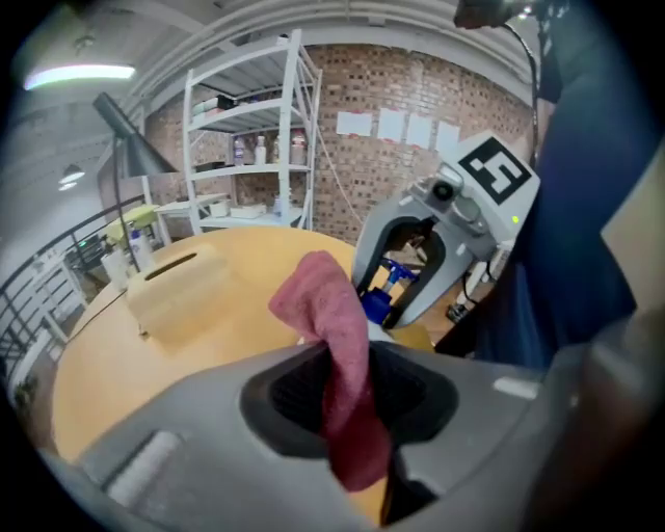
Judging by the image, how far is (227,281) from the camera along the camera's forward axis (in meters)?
0.320

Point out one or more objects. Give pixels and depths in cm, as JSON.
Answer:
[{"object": "pinkish-red terry cloth", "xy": [330, 313], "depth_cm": 9.2}]

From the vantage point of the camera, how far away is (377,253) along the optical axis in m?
0.128

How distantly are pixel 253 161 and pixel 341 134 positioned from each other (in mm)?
868

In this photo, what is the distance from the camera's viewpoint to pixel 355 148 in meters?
1.149

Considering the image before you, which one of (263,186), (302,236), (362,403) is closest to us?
(362,403)

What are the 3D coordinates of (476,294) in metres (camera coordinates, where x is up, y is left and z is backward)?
(-0.358, -1.582, -1.457)

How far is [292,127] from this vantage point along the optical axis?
1.042 meters

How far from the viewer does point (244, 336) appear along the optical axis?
9.14 inches

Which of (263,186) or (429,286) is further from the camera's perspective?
(263,186)

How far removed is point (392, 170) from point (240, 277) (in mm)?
1397

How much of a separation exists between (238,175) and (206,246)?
157.4 centimetres

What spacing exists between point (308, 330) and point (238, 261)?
426 mm

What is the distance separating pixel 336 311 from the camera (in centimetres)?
9.1

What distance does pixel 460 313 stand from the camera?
1.163 meters

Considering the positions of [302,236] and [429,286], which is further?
[302,236]

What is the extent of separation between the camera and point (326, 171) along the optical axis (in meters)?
1.280

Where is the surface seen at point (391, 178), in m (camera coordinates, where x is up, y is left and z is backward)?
(0.757, -0.455, -1.247)
